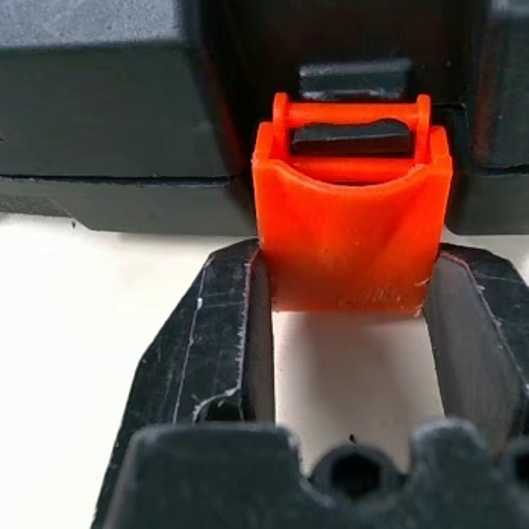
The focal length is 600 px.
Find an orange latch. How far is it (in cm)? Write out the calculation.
Pixel: (352, 179)
Edge pixels: (256, 202), (444, 204)
Span in the image = √((444 − 256)² + (204 − 202)²) = 188 px
Real span ≈ 2.8 cm
Depth = focal length × real span / span in the image = 600 × 2.8 / 188 = 8.9 cm
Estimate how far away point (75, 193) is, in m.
0.102
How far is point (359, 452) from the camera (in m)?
0.060
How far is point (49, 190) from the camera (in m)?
0.103
